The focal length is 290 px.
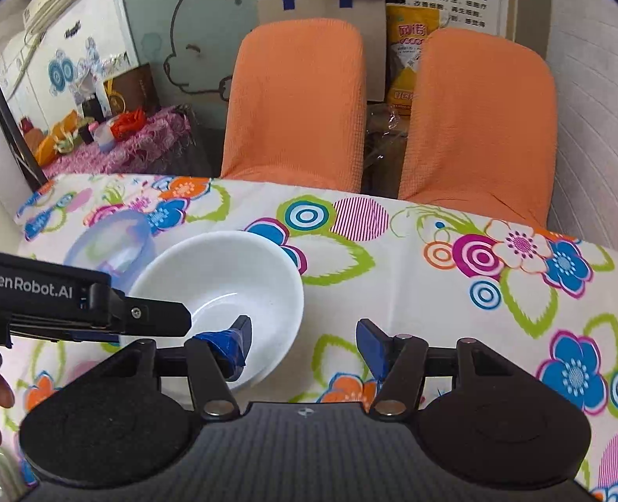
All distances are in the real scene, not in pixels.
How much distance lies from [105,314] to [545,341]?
0.862ft

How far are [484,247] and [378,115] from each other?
701 millimetres

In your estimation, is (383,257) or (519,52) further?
(519,52)

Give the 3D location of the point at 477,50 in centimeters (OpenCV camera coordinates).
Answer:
(36.4, -43.4, 44.3)

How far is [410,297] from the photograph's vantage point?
200 millimetres

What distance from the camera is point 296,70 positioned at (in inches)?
22.54

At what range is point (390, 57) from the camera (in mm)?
762

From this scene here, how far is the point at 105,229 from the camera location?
22.9 cm

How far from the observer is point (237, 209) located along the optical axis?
11.07 inches

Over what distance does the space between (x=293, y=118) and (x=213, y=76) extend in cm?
85.3

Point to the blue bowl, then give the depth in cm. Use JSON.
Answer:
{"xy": [107, 246], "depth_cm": 24.0}

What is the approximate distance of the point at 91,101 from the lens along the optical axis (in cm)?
134.9

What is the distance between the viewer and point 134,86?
43.62 inches

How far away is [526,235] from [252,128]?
0.66 meters

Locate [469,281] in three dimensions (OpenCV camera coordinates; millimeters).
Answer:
(124, 23, 202)

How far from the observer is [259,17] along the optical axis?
0.73 m

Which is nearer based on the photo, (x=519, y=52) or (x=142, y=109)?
(x=519, y=52)

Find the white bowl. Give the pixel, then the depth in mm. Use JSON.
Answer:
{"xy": [224, 285], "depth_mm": 205}

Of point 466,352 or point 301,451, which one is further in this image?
point 466,352
